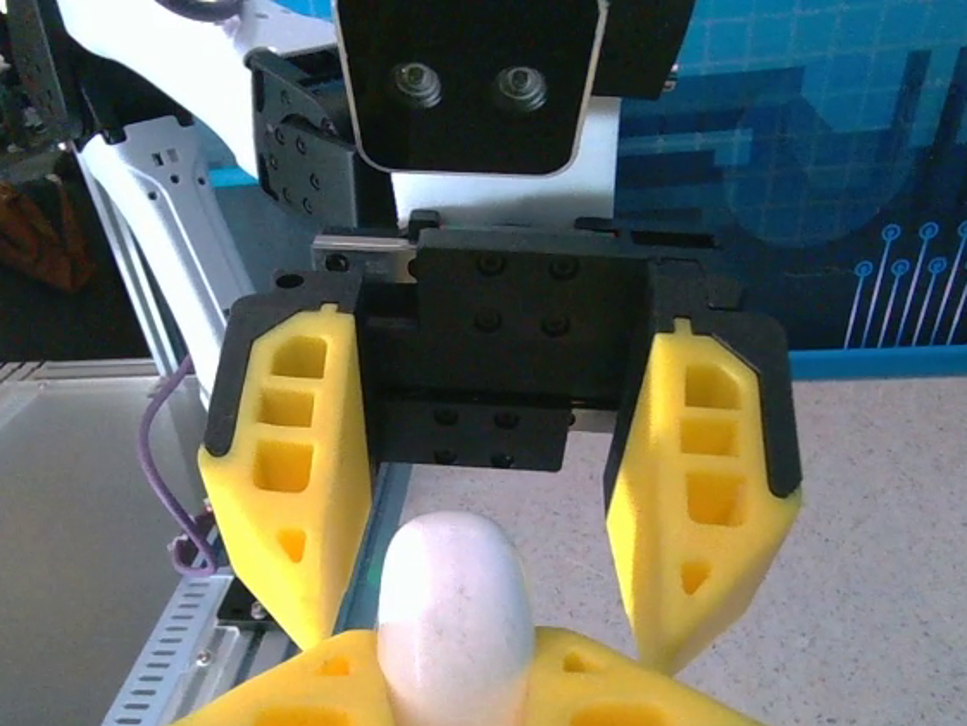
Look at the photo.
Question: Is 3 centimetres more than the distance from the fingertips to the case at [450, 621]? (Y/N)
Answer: Y

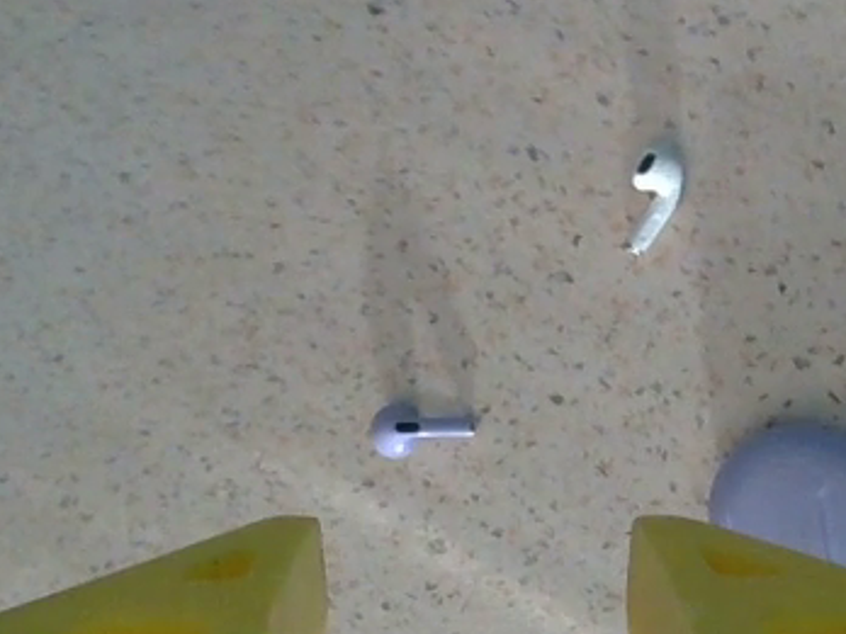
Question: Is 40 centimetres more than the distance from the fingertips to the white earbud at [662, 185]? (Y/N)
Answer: Y

